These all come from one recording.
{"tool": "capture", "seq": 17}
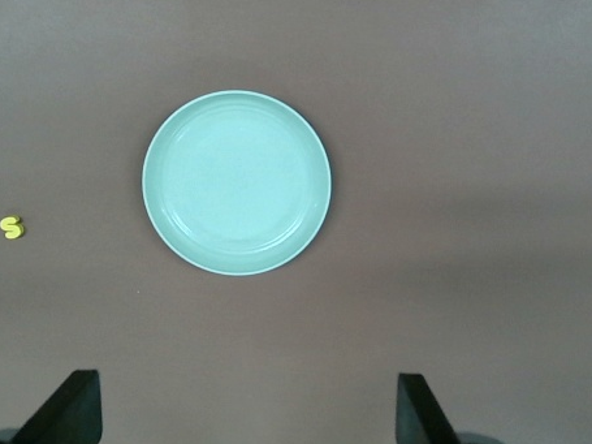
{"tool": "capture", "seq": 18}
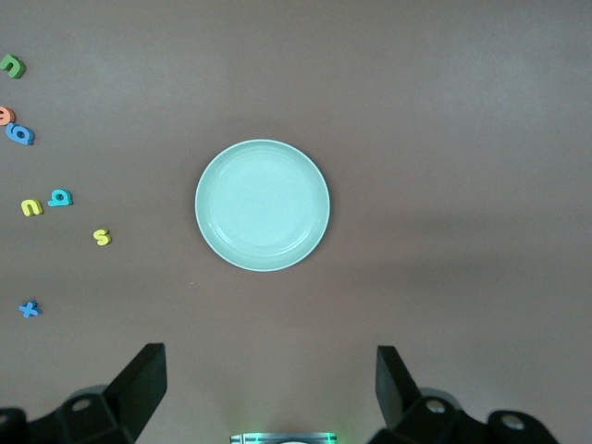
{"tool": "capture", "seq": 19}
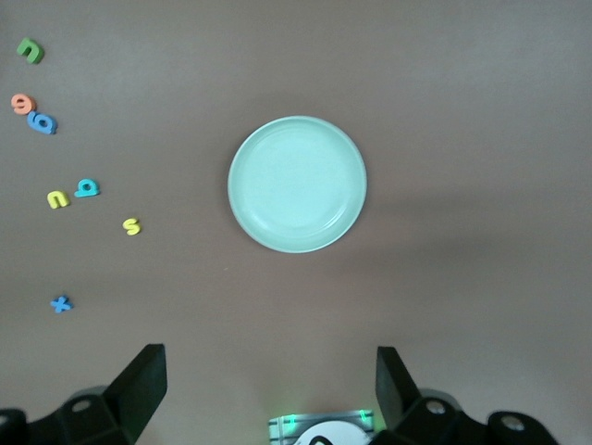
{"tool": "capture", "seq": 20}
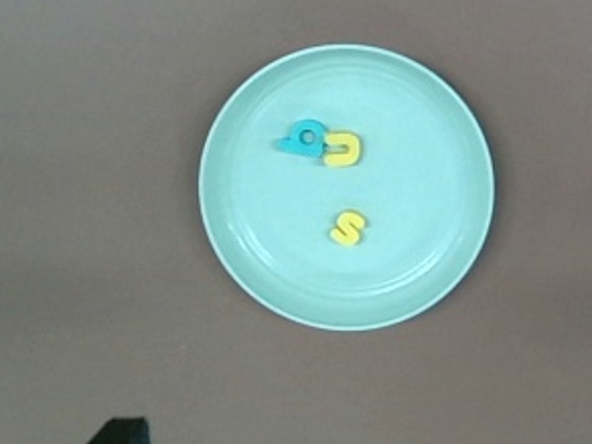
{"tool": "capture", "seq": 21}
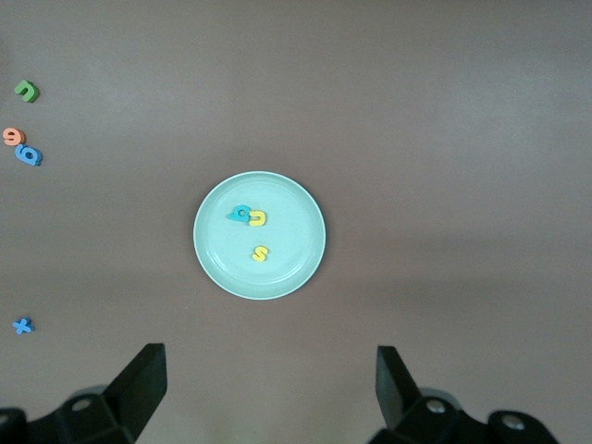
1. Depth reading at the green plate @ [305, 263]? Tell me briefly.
The camera is 56.0 cm from the green plate @ [305, 263].
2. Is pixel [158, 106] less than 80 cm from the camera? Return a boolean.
True
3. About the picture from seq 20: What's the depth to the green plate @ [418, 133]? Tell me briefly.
About 53.2 cm.
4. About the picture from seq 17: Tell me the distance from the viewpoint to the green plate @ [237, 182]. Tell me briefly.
Maybe 54.7 cm.
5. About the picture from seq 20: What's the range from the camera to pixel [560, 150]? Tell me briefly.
Roughly 52.6 cm from the viewpoint.
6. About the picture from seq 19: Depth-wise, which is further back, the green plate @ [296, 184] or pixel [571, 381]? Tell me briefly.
Pixel [571, 381], by depth.
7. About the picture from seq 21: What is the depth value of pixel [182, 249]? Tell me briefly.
Approximately 56.9 cm.
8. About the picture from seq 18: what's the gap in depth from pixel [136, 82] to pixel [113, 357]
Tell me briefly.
Depth difference is 10.8 cm.
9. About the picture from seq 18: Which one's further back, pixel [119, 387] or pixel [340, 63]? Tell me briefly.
Looks like pixel [340, 63].
